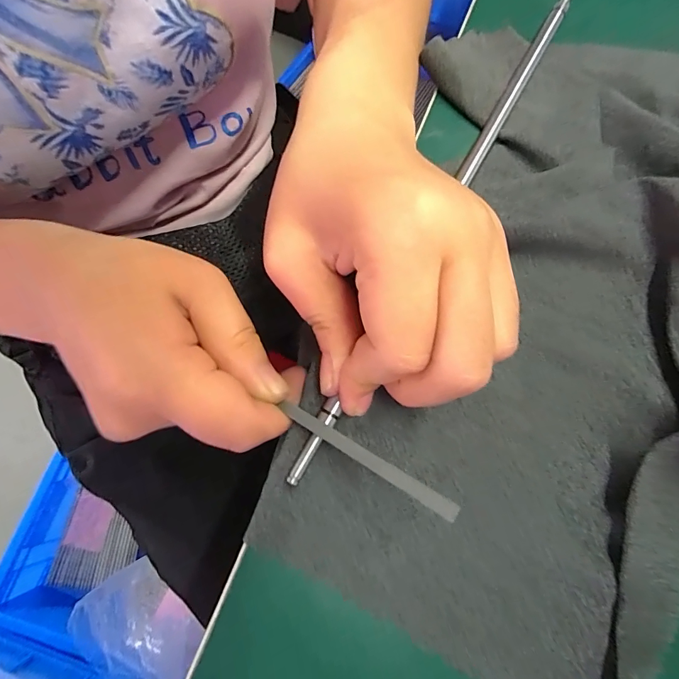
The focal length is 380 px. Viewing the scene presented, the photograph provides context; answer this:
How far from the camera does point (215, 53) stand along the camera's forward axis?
191mm

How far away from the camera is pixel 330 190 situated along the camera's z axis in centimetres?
11.5

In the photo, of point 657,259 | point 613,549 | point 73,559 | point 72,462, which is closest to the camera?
point 613,549

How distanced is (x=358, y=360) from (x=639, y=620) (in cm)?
12.1

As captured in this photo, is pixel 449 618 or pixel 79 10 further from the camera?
pixel 79 10

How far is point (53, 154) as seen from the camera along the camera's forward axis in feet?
0.600

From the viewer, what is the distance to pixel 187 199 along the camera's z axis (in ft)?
0.849

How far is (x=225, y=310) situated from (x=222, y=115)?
0.163 meters

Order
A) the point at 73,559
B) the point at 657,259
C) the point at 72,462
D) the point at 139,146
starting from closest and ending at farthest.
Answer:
the point at 657,259, the point at 139,146, the point at 72,462, the point at 73,559

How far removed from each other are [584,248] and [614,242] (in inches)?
0.49

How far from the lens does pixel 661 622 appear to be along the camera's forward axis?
0.119m

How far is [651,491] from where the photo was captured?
0.126m

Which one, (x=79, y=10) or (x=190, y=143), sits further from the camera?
(x=190, y=143)

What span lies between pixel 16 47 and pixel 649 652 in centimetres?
29.9

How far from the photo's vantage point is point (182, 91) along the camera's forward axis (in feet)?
0.652

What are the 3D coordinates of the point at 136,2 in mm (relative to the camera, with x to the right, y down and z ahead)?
(-83, -138, 157)

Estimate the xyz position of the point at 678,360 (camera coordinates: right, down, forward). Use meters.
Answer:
(0.129, 0.008, 0.145)

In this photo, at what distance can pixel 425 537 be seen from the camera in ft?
0.438

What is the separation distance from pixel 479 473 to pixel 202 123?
0.815 ft

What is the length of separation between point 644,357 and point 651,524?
63 millimetres

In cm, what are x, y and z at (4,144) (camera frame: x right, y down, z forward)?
(-14.3, -8.4, 16.4)

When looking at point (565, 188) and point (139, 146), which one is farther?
point (139, 146)

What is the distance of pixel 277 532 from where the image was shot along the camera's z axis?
132 millimetres
